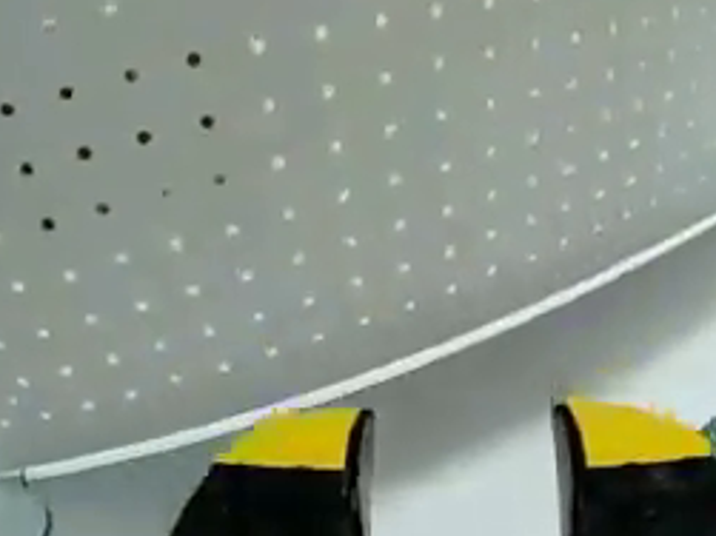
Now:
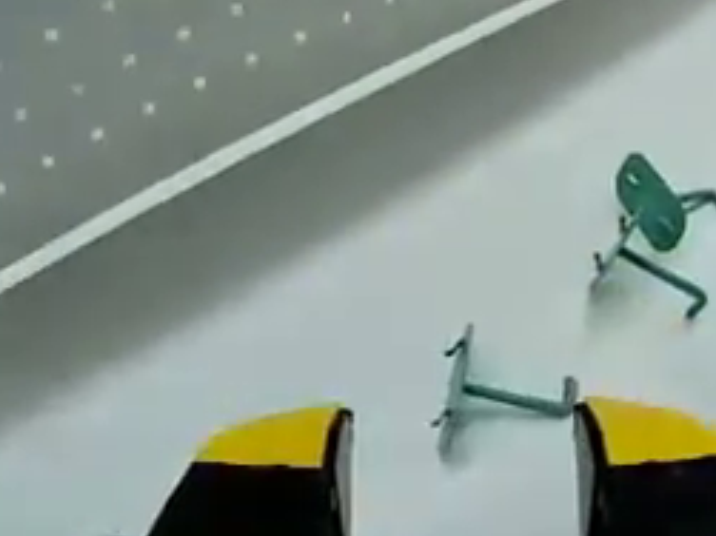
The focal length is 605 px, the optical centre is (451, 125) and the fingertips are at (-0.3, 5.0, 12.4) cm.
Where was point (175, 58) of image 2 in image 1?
[290, 280]
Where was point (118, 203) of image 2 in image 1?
[256, 407]
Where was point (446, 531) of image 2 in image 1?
out of view
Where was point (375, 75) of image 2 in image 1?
[482, 328]
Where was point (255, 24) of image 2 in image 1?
[366, 254]
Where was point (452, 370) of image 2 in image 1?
out of view
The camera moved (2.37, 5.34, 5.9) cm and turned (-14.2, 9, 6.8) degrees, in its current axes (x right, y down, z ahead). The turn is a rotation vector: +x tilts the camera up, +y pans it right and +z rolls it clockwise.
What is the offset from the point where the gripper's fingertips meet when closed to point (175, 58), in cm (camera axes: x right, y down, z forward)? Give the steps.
Same point in image 1: (290, 280)
Lens distortion: too large to triangulate
Estimated depth ≈ 23.6 cm
Right of the camera ≈ -11.7 cm
Down from the camera ≈ -2.8 cm
From the fingertips = (right, down, depth) - fingertips = (-11.7, -2.8, 23.6) - (-0.3, 5.0, 12.4) = (-11.4, -7.8, 11.2) cm
Between the fingers? no
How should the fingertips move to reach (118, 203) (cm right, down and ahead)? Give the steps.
Same point in image 1: (256, 407)
Lens distortion: too large to triangulate
Estimated depth ≈ 24.7 cm
Right of the camera ≈ -15.4 cm
Down from the camera ≈ 3.6 cm
From the fingertips = (right, down, depth) - fingertips = (-15.4, 3.6, 24.7) - (-0.3, 5.0, 12.4) = (-15.1, -1.4, 12.3) cm
Between the fingers? no
